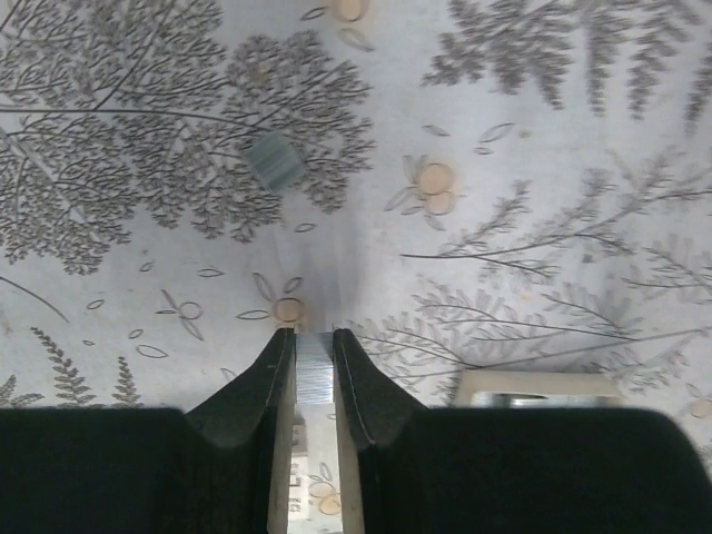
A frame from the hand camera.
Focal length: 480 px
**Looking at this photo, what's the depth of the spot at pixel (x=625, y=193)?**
6.1 inches.

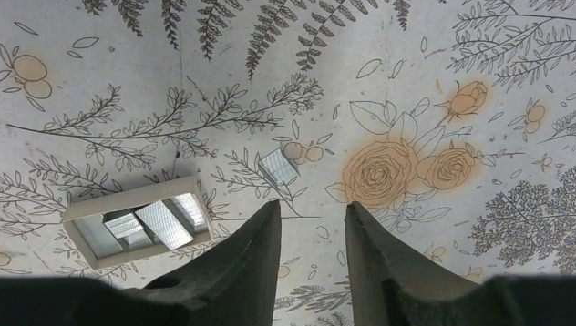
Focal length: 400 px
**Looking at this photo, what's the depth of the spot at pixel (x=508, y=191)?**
8.8 inches.

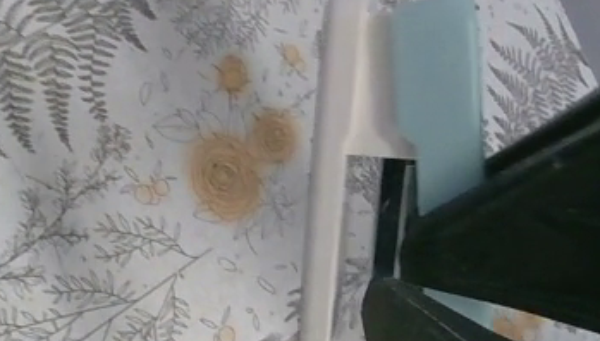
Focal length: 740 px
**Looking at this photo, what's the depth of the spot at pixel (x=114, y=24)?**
13.7 inches.

